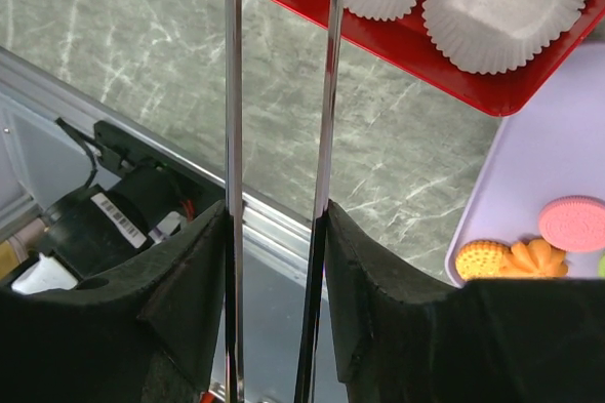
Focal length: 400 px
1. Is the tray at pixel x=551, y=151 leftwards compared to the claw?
no
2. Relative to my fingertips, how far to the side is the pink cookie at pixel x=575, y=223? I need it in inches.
right by 7.8 inches
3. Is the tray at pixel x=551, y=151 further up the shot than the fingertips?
yes
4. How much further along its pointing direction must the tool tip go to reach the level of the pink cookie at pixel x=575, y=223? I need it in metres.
0.061 metres
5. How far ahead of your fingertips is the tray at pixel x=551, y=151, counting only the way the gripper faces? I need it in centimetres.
9.0 centimetres
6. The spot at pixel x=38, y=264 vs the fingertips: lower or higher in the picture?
lower
